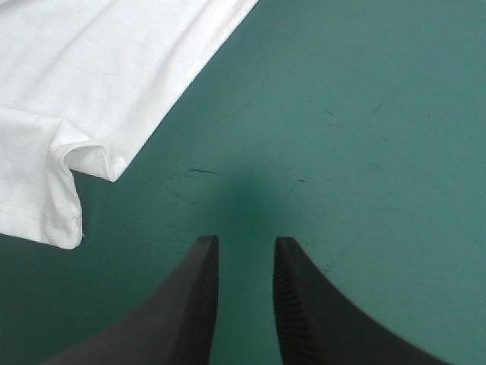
Prompt: Where's the T-shirt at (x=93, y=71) relative to the claw, left or right?
Response: left

Prompt: find the forward offset of the T-shirt from the fingertips along the gripper's pointing direction
(in inches) Roughly is fine. Say it as you would aloud.
Response: eight inches

Prompt: you need to point at the T-shirt - up or down in your camera picture?
Response: up

